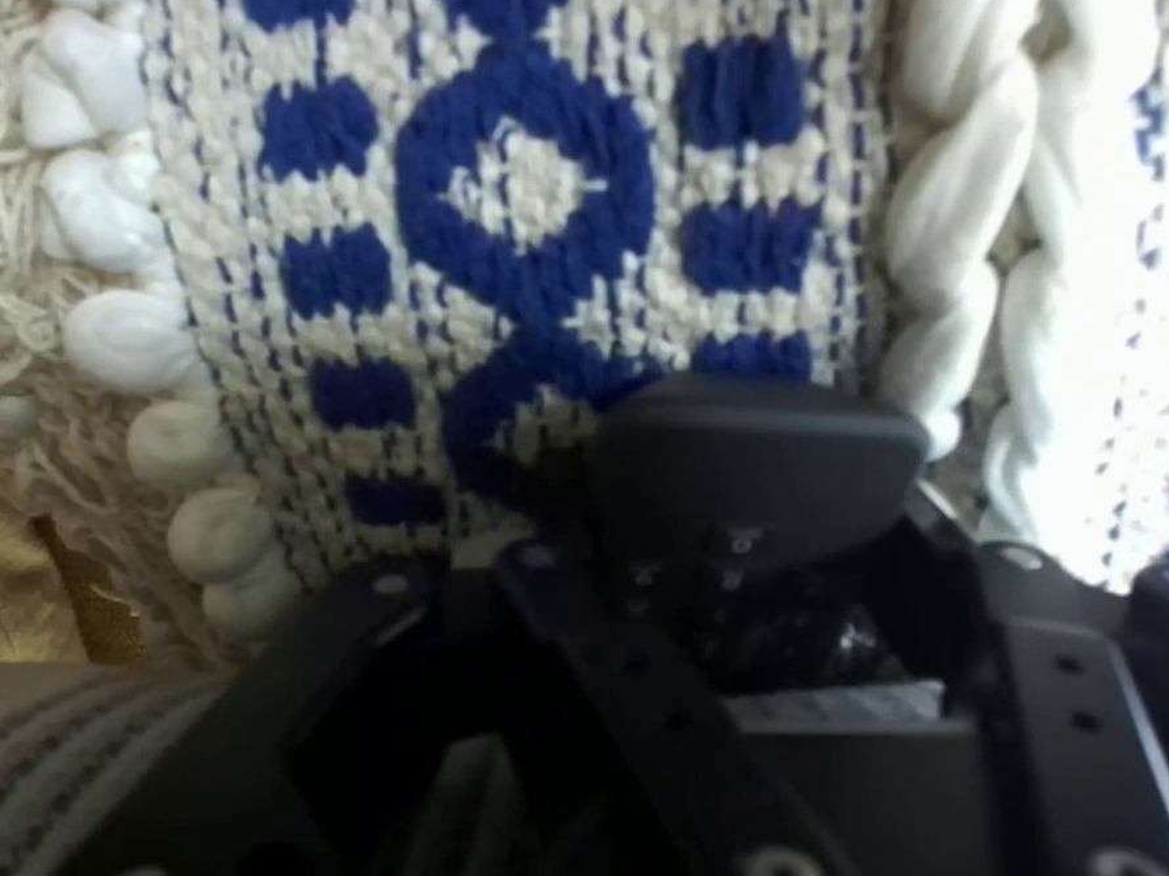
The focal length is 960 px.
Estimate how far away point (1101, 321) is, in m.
0.133
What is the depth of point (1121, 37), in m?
0.119
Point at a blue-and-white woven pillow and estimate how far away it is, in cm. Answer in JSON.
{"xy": [526, 181], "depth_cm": 14.6}
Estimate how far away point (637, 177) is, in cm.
14.1
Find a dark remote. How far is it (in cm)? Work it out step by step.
Location: (762, 456)
Edge pixels: (588, 468), (857, 567)
Size in pixels = √((857 − 588)² + (567 − 468)²) = 287 px
Actual size ≈ 4.4 cm
Depth = focal length × actual size ÷ size in pixels = 960 × 4.4 ÷ 287 = 14.7 cm
